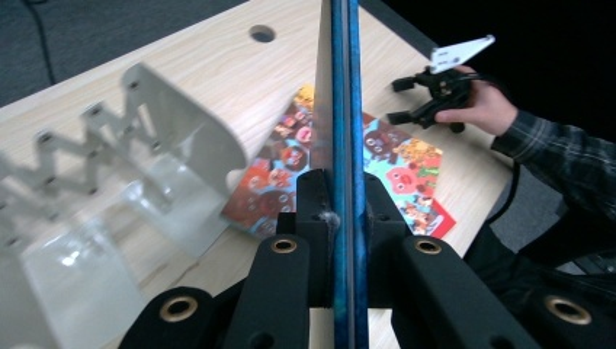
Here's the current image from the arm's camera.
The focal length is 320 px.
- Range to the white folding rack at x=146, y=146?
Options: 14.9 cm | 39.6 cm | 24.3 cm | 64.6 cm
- 39.6 cm
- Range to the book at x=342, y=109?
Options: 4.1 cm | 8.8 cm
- 8.8 cm
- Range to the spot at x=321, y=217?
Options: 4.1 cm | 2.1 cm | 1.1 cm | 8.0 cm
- 8.0 cm
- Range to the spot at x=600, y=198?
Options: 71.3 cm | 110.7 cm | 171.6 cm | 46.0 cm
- 46.0 cm
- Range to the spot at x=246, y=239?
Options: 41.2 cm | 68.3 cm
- 41.2 cm
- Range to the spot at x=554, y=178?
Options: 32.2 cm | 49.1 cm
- 49.1 cm
